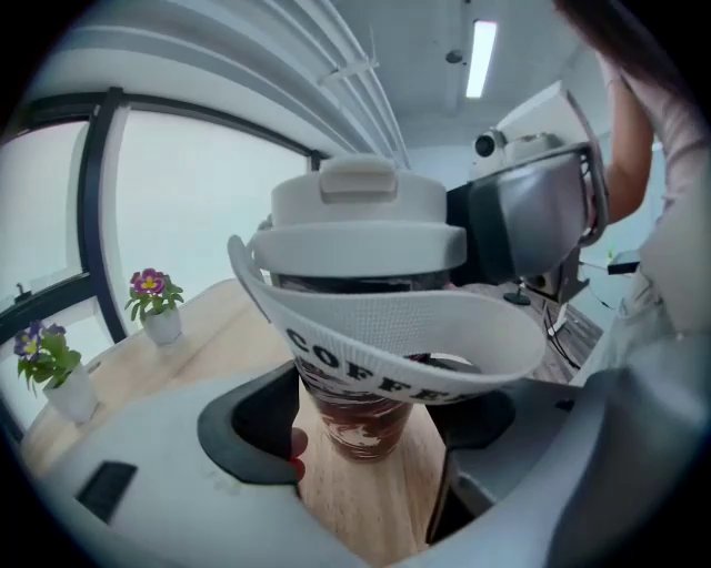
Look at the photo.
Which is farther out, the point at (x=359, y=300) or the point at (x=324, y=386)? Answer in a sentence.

In terms of distance to the camera, between the point at (x=359, y=300) and the point at (x=324, y=386) the larger belongs to the point at (x=324, y=386).

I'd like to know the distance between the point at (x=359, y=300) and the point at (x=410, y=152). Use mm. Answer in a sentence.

The segment joining the point at (x=359, y=300) and the point at (x=410, y=152) has a length of 3634 mm.

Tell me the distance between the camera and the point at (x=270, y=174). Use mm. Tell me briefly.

The point at (x=270, y=174) is at a depth of 1147 mm.

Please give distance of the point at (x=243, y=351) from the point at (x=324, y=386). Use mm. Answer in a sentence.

The vector from the point at (x=243, y=351) to the point at (x=324, y=386) has a length of 246 mm.

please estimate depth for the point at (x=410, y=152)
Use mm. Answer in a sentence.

The estimated depth of the point at (x=410, y=152) from the camera is 2591 mm.

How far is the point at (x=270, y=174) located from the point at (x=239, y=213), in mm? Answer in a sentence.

The straight-line distance between the point at (x=270, y=174) and the point at (x=239, y=213) is 449 mm.

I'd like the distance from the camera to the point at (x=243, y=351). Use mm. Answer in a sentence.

As far as I can tell, the point at (x=243, y=351) is 238 mm from the camera.

